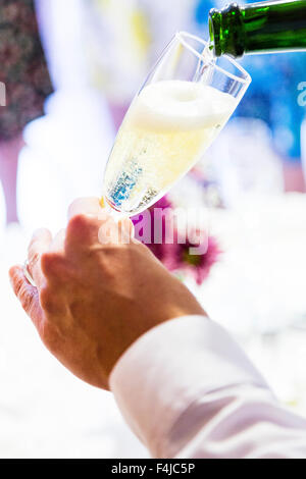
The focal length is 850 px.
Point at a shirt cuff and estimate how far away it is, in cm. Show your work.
Location: (175, 375)
Opposite edges: (120, 410), (231, 338)
Size in pixels = sqrt((231 - 120)**2 + (410 - 338)**2) = 132 px
Actual size ~ 8.5 cm
Distance from the camera = focal length * actual size / size in pixels = 850 * 8.5 / 132 = 54.7 cm
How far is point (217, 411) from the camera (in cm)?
53.2
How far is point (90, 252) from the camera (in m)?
0.613
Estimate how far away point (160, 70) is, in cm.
74.6
